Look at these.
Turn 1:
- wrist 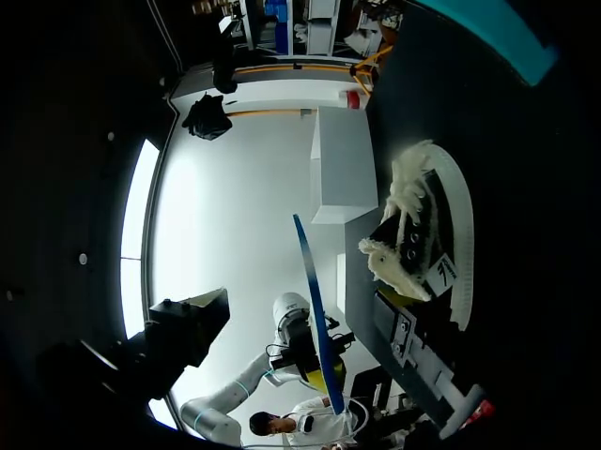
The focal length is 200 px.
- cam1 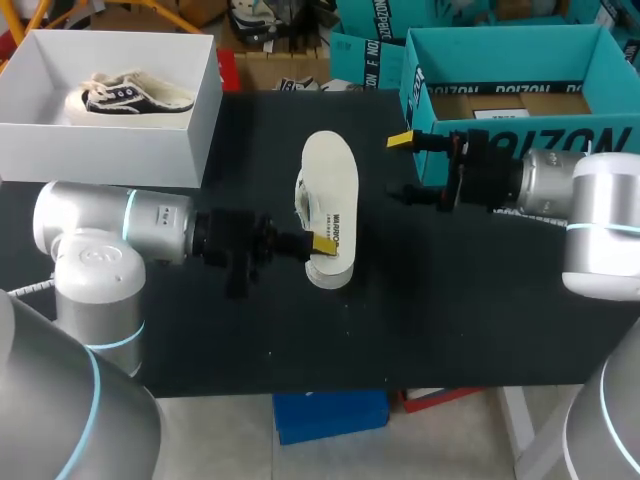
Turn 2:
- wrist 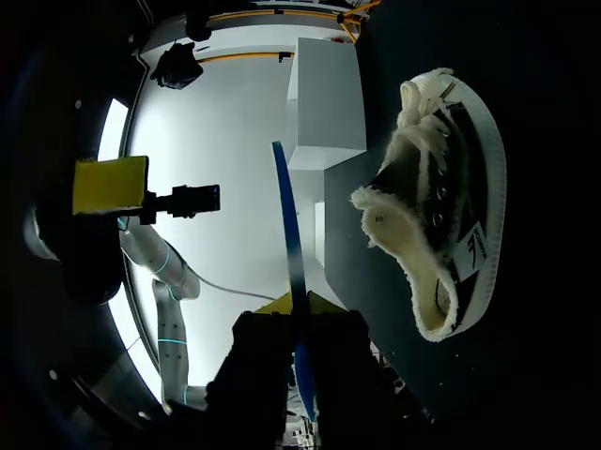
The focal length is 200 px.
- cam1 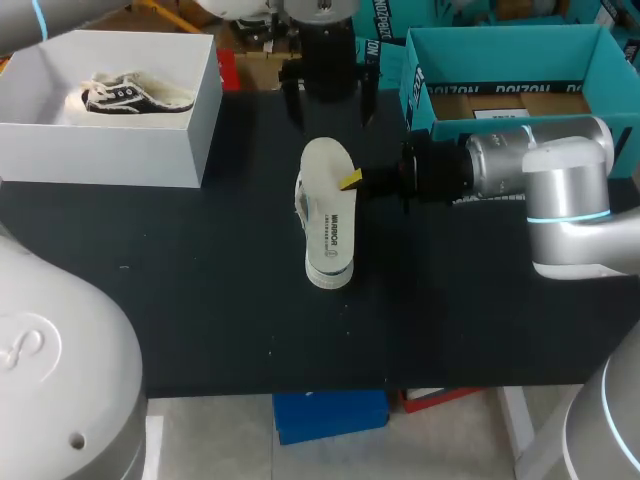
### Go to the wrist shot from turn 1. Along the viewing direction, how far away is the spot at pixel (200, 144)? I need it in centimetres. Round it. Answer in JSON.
{"estimate_cm": 176}

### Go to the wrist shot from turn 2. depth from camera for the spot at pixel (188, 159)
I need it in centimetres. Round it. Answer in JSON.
{"estimate_cm": 137}

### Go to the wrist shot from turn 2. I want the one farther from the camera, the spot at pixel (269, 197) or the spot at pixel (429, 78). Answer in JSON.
{"estimate": "spot at pixel (269, 197)"}

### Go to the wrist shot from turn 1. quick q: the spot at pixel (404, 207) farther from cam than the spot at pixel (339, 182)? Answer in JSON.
{"estimate": false}

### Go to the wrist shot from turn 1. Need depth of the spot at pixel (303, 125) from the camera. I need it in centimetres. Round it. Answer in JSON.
{"estimate_cm": 182}

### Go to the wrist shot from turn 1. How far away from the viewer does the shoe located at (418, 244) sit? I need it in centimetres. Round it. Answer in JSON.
{"estimate_cm": 17}

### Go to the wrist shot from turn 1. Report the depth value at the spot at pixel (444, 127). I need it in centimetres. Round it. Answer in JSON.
{"estimate_cm": 19}

